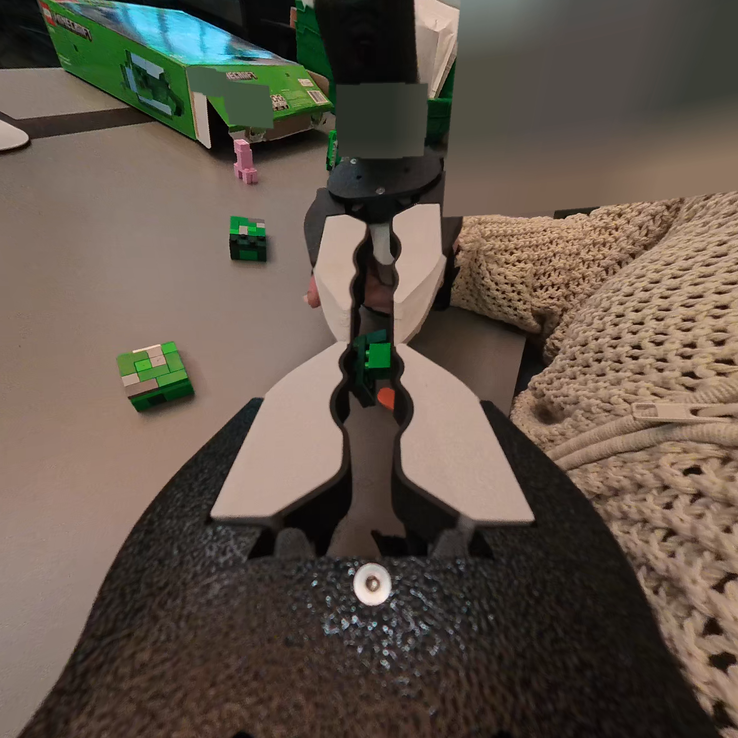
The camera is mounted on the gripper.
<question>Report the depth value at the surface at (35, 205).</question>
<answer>27.6 cm</answer>
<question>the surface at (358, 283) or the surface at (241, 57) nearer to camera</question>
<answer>The surface at (358, 283)</answer>
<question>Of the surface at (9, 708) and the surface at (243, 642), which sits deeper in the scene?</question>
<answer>The surface at (9, 708)</answer>
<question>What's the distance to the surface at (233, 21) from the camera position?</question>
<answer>250.1 cm</answer>
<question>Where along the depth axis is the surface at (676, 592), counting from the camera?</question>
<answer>9.3 cm</answer>
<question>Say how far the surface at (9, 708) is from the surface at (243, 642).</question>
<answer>16.1 cm</answer>
